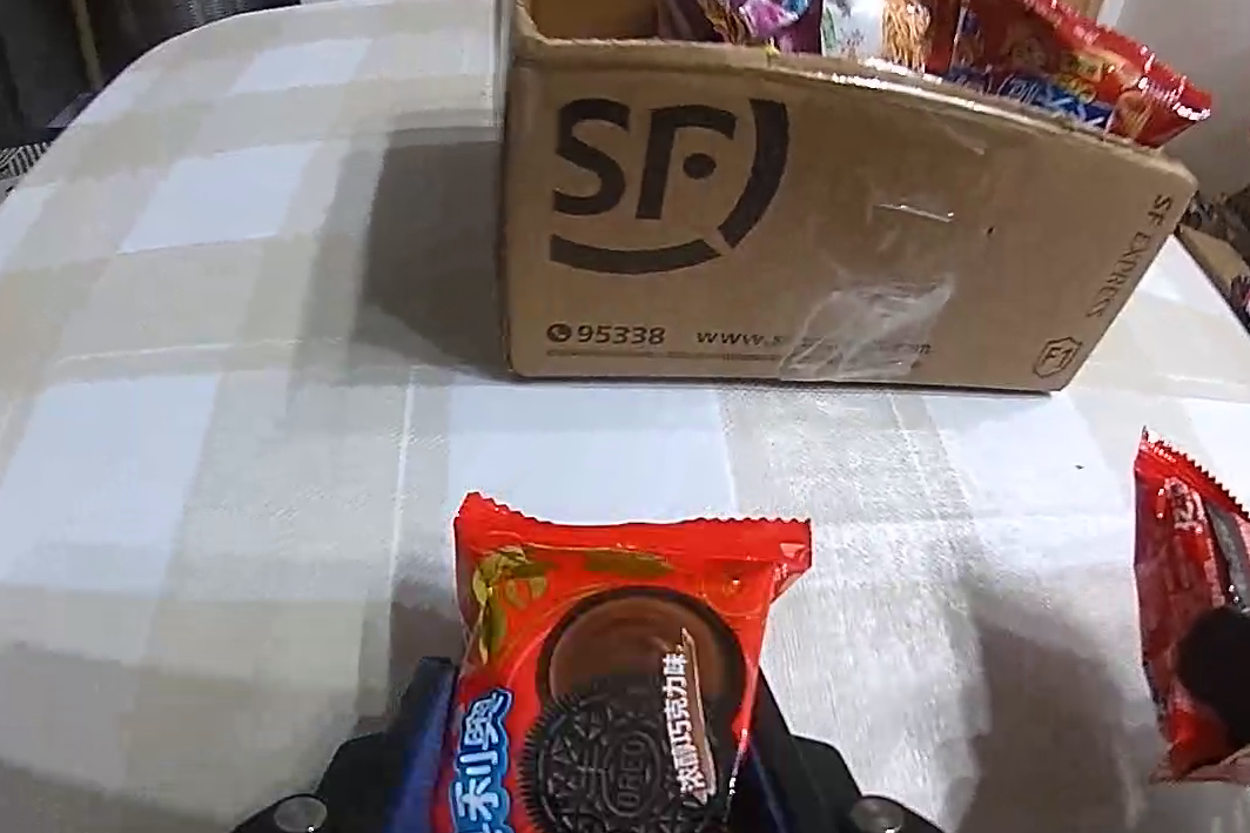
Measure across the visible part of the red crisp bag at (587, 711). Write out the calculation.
Real size: about 4.1 cm
Endpoints: (455, 701), (748, 725)
Size in pixels = sqrt((748 - 455)^2 + (725 - 701)^2) = 294 px
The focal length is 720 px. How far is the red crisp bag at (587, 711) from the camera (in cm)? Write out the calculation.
Depth = focal length * real size / size in pixels = 720 * 4.1 / 294 = 10.0 cm
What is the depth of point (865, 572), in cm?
19.7
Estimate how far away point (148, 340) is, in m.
0.23
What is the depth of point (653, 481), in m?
0.21
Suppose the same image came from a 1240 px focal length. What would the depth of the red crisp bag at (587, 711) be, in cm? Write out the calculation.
Depth = focal length * real size / size in pixels = 1240 * 4.1 / 294 = 17.3 cm
